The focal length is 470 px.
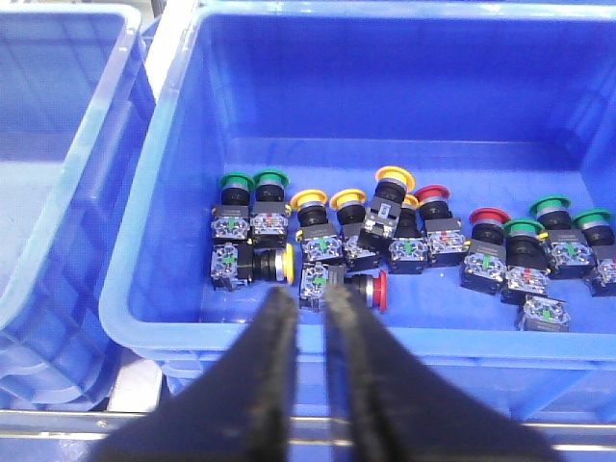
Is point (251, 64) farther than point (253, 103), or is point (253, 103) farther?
point (253, 103)

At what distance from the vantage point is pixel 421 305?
1.418 feet

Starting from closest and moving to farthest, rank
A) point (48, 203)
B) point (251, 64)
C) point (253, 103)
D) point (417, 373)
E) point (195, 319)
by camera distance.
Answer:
point (417, 373)
point (48, 203)
point (195, 319)
point (251, 64)
point (253, 103)

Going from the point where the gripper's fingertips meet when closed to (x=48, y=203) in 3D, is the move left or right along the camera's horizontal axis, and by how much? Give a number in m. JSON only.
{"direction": "left", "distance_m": 0.163}

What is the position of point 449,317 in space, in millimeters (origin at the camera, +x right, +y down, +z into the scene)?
(125, 94, 426)

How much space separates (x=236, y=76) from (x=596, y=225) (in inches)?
14.65

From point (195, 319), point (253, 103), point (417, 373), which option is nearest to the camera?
point (417, 373)

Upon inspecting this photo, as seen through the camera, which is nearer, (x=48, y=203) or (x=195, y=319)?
(x=48, y=203)

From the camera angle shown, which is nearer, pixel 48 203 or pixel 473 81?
pixel 48 203

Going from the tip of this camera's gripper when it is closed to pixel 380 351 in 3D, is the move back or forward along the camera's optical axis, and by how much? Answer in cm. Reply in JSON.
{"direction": "back", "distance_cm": 3.3}

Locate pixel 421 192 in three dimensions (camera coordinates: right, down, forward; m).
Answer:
(0.112, -0.018, 0.474)

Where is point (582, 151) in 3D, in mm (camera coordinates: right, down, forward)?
(297, -65, 520)

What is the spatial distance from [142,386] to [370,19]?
36.3 cm

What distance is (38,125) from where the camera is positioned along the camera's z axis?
0.540 metres

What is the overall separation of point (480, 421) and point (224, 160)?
0.480 m

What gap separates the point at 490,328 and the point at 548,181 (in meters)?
0.193

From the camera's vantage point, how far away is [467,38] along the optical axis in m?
0.440

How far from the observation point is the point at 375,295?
1.330 ft

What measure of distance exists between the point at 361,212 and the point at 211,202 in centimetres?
14.5

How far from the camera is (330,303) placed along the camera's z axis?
0.106 m

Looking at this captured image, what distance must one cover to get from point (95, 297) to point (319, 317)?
0.593ft

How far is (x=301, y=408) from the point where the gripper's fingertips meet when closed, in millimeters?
266

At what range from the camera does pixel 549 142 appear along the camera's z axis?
545mm

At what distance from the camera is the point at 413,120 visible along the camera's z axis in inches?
20.57

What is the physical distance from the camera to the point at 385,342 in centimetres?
8.5

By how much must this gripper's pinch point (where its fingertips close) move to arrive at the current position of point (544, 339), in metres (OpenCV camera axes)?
(0.124, 0.034, 0.135)

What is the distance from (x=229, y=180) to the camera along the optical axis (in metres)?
0.472
